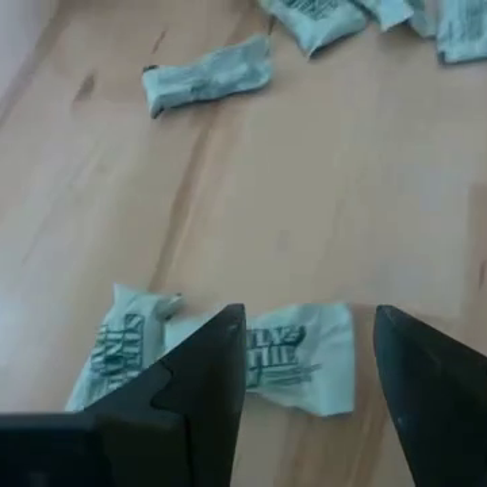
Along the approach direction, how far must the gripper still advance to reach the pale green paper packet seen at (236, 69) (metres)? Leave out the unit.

0.100

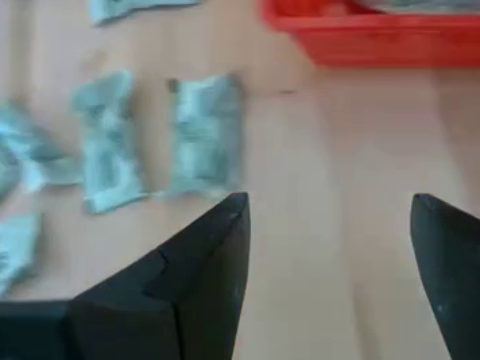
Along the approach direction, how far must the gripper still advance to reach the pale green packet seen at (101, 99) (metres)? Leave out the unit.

0.085

